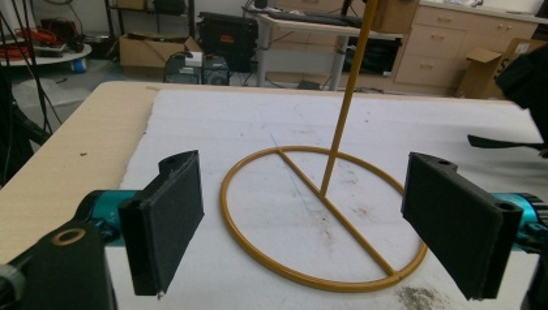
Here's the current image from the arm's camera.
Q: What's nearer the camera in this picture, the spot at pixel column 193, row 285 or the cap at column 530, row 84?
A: Comparing the spot at pixel column 193, row 285 and the cap at column 530, row 84, the smaller distance from the camera belongs to the spot at pixel column 193, row 285.
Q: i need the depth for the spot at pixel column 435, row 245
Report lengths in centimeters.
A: From where the picture was taken, the spot at pixel column 435, row 245 is about 9.0cm away.
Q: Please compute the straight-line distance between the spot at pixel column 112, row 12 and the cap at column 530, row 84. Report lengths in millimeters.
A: From the spot at pixel column 112, row 12 to the cap at column 530, row 84 it is 3307mm.
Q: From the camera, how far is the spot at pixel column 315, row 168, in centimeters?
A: The camera sees the spot at pixel column 315, row 168 at a depth of 27.2cm.
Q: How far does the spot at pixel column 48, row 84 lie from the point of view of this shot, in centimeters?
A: The estimated depth of the spot at pixel column 48, row 84 from the camera is 202.0cm.
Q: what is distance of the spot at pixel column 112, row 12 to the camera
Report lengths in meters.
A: The camera is separated from the spot at pixel column 112, row 12 by 2.723m.
